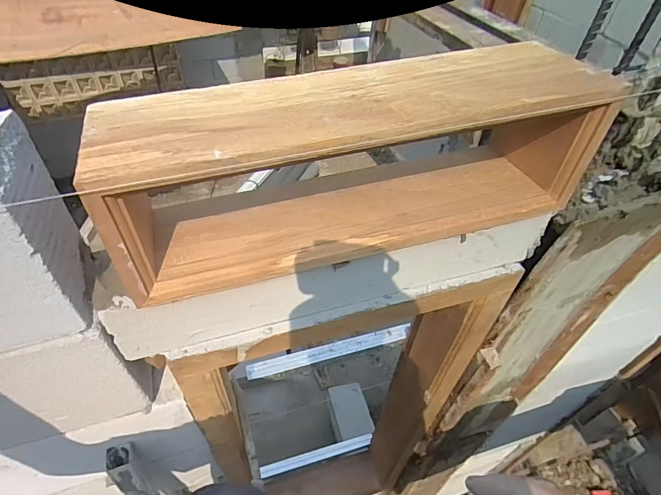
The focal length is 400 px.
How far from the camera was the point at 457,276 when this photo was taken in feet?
1.884

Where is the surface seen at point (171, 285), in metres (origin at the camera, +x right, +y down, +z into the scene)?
(-0.158, 0.038, 0.382)

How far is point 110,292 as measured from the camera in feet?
1.310

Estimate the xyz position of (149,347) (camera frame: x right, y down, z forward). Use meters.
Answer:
(-0.213, 0.117, 0.449)

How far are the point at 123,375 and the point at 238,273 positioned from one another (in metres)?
0.209

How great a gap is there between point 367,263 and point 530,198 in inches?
8.15

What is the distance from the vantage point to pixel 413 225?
0.450 meters

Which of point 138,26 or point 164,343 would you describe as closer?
point 164,343

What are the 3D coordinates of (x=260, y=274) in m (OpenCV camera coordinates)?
(-0.073, 0.028, 0.406)

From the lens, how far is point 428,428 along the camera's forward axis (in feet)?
3.354

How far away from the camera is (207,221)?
1.433 ft

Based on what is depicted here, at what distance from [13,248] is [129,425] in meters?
0.363

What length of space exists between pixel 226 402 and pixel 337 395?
7.118ft

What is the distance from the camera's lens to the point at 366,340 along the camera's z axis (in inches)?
36.72

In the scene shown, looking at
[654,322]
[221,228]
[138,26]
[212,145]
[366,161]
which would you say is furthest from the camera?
[138,26]

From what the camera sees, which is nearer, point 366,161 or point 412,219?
point 412,219

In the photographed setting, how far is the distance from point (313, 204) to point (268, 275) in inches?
4.16

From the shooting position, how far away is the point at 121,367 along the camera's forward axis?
444 mm

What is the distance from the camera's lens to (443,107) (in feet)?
1.204

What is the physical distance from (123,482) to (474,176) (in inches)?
26.37

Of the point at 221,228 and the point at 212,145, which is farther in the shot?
the point at 221,228

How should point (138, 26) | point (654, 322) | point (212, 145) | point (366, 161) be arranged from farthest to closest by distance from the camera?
point (138, 26) → point (654, 322) → point (366, 161) → point (212, 145)

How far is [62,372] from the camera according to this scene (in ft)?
1.374
